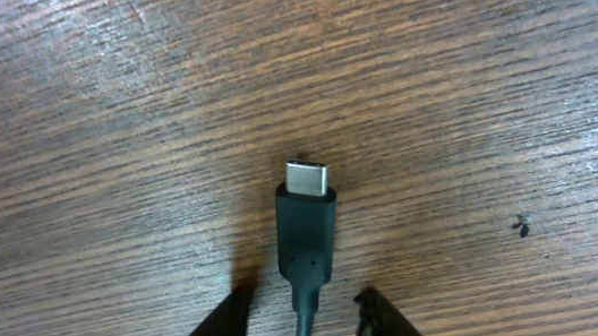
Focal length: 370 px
What's the straight distance from the spot at pixel (590, 265) over to the spot at pixel (34, 216) in inches? Number only.
Answer:
5.1
In this photo, does the spot at pixel (241, 246) lie less than 8 inches from the point the shot was taken from? True or false?
Answer:
true
i need the depth for the spot at pixel (590, 265)
(in inches) Number only.
Answer:
3.4
